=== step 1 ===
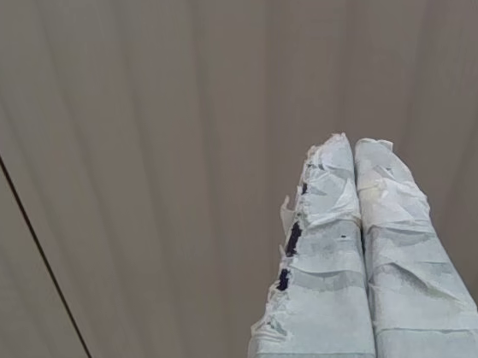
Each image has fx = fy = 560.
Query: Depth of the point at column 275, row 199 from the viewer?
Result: 41.3 cm, roughly.
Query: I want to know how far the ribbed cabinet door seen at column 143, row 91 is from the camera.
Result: 36.2 cm or so.
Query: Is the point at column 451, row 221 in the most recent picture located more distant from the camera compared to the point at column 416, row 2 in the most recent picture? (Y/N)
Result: Y
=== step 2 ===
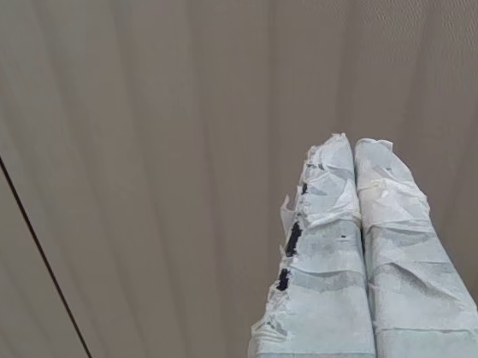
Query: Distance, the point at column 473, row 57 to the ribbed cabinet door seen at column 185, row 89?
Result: ~17.5 cm
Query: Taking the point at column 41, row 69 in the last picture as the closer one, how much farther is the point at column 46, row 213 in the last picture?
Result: The point at column 46, row 213 in the last picture sits 9.3 cm further back.
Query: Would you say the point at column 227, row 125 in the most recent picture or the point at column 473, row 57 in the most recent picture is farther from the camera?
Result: The point at column 227, row 125 in the most recent picture is deeper.
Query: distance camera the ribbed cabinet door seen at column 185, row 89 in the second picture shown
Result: Looks like 35.5 cm.
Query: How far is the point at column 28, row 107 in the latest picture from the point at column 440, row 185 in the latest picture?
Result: Roughly 28.3 cm.
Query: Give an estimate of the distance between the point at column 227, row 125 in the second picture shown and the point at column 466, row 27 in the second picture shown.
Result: approx 15.8 cm
